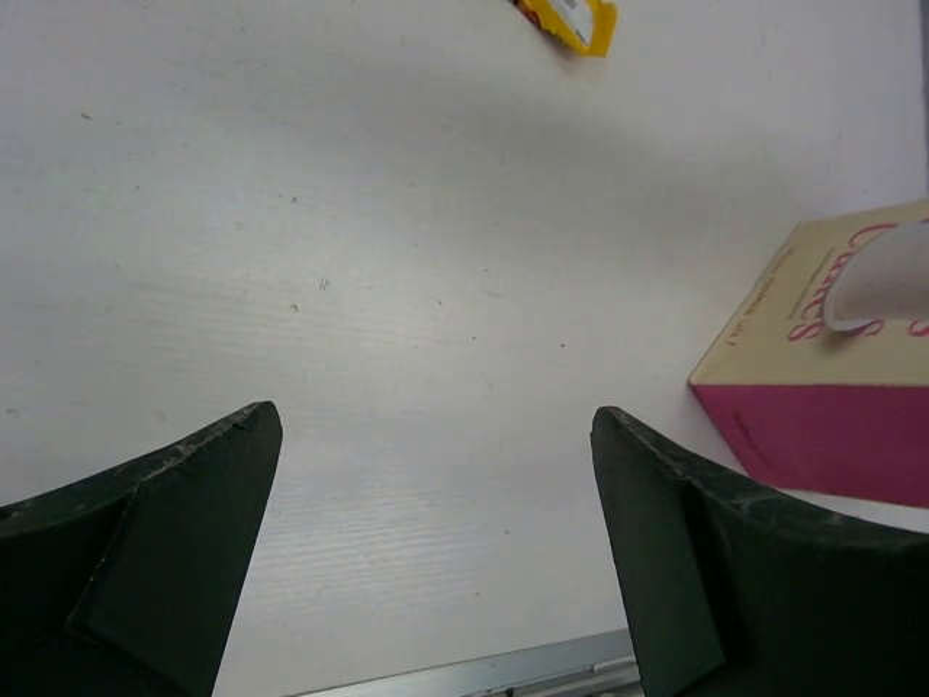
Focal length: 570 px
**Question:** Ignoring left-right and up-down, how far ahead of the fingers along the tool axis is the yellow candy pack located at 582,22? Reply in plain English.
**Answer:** 12.3in.

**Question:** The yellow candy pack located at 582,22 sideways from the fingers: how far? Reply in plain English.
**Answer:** It's 3.4in right.

